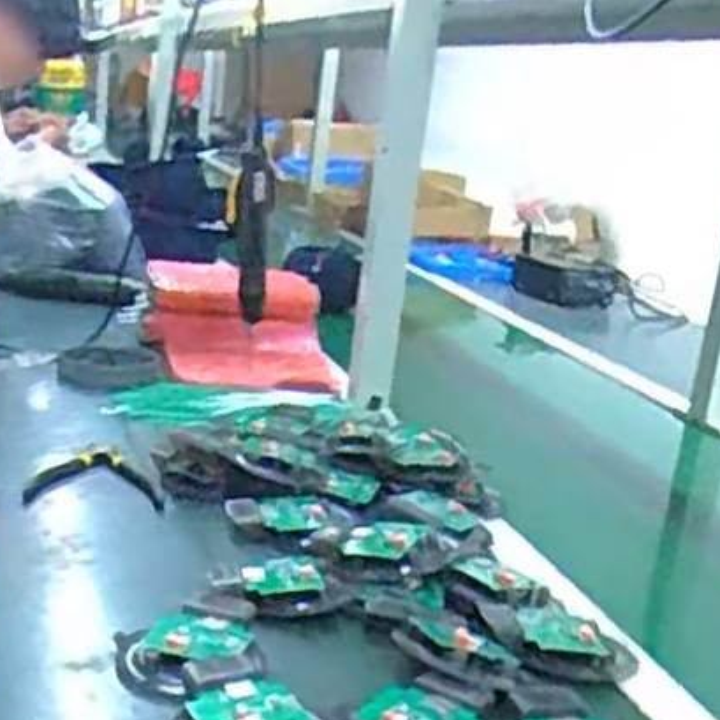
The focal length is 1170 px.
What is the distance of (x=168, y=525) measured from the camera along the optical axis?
0.923 m

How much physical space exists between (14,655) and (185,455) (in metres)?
0.341

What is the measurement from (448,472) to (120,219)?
2.884 ft

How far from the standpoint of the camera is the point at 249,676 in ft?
2.208

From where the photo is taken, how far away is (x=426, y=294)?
7.439 feet

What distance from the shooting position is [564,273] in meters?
2.124

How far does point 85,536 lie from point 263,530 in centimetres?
14.0

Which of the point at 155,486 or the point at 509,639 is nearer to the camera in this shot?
the point at 509,639

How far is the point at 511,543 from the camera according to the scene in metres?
0.987

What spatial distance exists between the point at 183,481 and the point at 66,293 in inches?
30.21

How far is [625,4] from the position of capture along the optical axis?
33.64 inches

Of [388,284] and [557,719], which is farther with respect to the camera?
[388,284]

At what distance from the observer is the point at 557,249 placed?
211.9 cm

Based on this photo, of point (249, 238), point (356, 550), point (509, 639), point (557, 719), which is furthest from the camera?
point (249, 238)

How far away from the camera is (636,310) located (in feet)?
6.865

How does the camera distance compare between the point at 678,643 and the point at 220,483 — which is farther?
the point at 678,643

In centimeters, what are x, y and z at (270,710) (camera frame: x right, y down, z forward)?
(-5.0, 19.5, 63.8)

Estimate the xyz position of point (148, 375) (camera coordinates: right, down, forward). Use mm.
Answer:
(-248, 18, 1357)

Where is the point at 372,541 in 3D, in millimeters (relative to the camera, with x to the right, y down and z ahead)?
(9, 132, 847)

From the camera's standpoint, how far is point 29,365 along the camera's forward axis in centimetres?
136.3

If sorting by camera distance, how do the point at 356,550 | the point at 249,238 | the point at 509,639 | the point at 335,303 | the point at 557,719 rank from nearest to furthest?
the point at 557,719 → the point at 509,639 → the point at 356,550 → the point at 249,238 → the point at 335,303

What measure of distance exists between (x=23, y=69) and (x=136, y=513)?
64.40 inches

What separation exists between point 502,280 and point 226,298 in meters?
0.859
